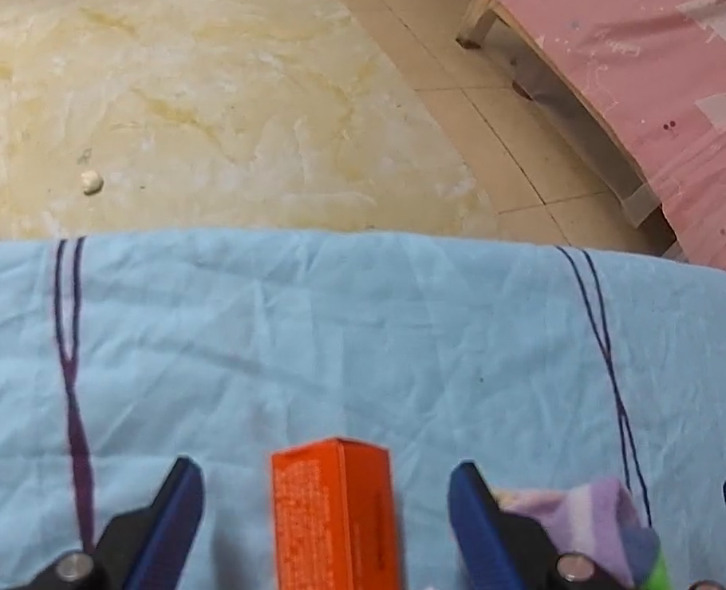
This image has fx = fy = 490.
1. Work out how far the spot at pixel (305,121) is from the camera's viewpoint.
About 1.27m
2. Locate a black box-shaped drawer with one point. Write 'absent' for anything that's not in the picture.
absent
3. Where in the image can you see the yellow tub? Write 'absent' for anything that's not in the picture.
absent
